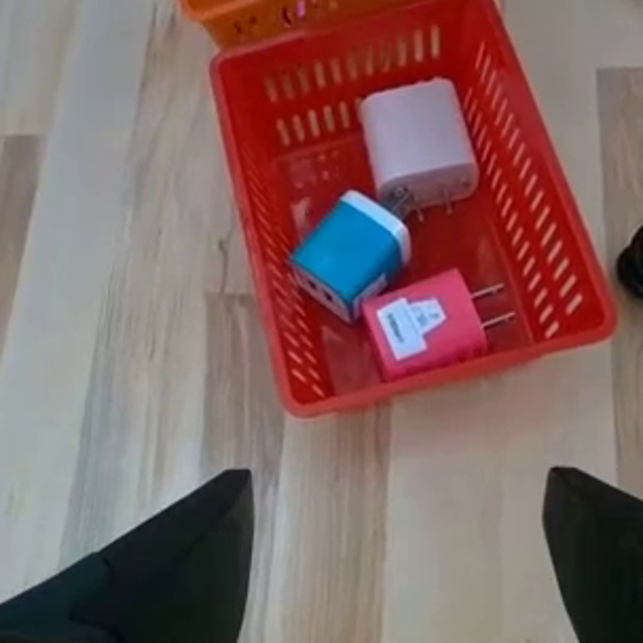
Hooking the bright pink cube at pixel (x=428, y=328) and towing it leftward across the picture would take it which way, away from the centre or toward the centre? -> toward the centre
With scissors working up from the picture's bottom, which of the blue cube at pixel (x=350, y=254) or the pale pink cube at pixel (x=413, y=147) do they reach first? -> the blue cube
